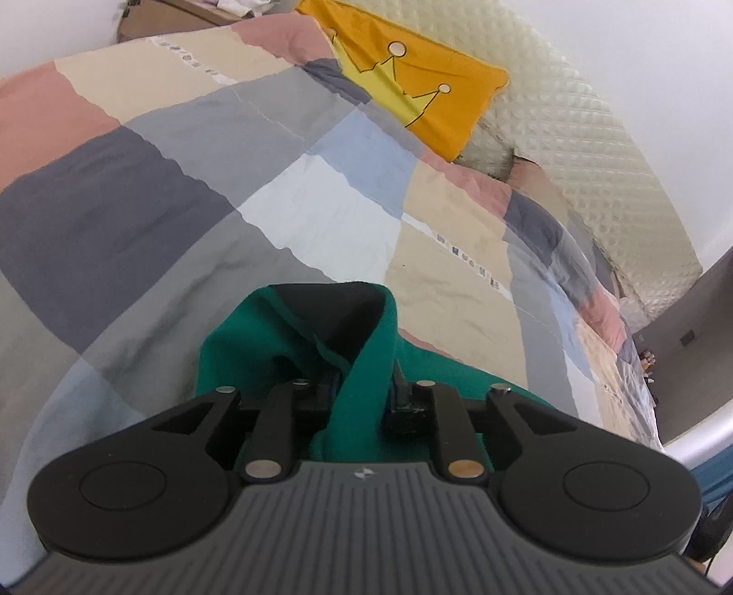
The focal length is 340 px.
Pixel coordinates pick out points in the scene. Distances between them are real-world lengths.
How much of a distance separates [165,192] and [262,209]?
9.9 centimetres

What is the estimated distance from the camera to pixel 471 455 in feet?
0.216

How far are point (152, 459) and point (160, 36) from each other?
2.187 ft

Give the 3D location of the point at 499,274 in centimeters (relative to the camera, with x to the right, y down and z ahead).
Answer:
(23.6, -4.0, 58.2)

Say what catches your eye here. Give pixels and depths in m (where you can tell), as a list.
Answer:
- green garment (366,357)
- patchwork bedspread (191,191): 0.269 m
- yellow pillow (412,82): 0.758 m

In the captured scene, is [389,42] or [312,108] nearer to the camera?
[312,108]

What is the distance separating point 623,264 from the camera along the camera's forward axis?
1.043 meters

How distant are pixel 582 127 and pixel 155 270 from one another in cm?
118.2

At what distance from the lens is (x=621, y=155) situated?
33.47 inches

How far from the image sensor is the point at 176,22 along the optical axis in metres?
0.596

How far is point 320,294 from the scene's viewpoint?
0.157 m

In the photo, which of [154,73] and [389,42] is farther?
[389,42]

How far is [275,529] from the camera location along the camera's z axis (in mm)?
45

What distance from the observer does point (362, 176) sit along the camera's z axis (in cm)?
49.1

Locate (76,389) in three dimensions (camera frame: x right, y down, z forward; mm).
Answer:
(-155, 51, 130)

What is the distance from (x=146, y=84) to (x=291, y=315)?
1.307ft

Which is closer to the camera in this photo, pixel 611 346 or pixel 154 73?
pixel 154 73

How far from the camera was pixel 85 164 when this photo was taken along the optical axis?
8.02 inches
